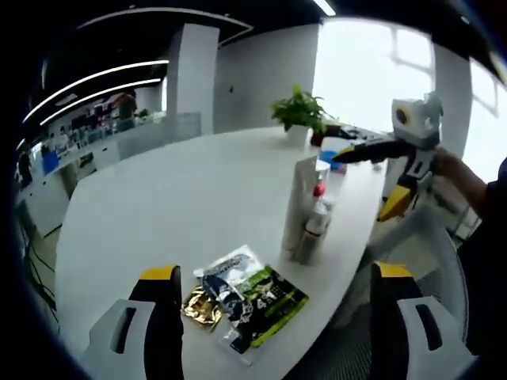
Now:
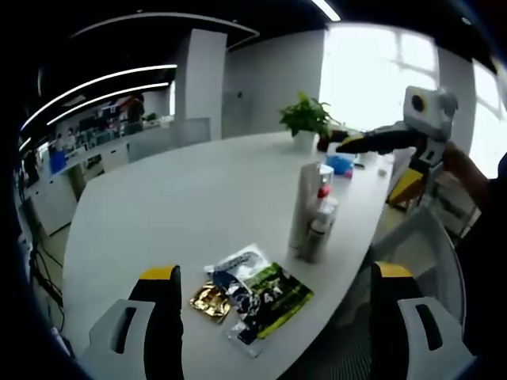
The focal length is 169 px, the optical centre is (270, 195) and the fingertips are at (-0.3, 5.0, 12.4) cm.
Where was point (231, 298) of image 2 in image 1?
[222, 305]
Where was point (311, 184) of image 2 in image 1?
[306, 181]
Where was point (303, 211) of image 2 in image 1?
[297, 211]
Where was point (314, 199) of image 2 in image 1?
[310, 197]
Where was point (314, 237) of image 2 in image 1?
[309, 239]
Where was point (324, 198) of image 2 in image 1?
[320, 196]
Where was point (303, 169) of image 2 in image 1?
[298, 166]
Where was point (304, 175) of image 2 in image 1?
[299, 172]
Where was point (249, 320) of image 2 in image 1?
[241, 327]
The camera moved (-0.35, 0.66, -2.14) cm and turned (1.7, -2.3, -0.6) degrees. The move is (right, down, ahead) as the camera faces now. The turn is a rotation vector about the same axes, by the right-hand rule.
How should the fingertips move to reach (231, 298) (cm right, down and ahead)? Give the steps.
Same point in image 1: (222, 305)
Lens distortion: too large to triangulate
Depth: about 22.1 cm
Right of the camera: about -6.0 cm
Down from the camera: about 16.1 cm
From the fingertips = (right, down, depth) - fingertips = (-6.0, 16.1, 22.1) - (-0.3, 5.0, 12.4) = (-5.7, 11.1, 9.7) cm
Between the fingers? no
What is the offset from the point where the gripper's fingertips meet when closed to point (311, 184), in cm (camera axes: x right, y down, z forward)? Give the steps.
Same point in image 1: (306, 181)
Lens distortion: small
Corrected for the turn = (306, 181) rotated by (-1.7, 2.3, 0.6) degrees = (313, 186)
Disparity in x = 313 - 311 = 2 px, too small to triangulate
Depth: about 23.6 cm
Right of the camera: about 5.9 cm
Down from the camera: about -1.6 cm
From the fingertips = (right, down, depth) - fingertips = (5.9, -1.6, 23.6) - (-0.3, 5.0, 12.4) = (6.2, -6.6, 11.2) cm
Between the fingers? no
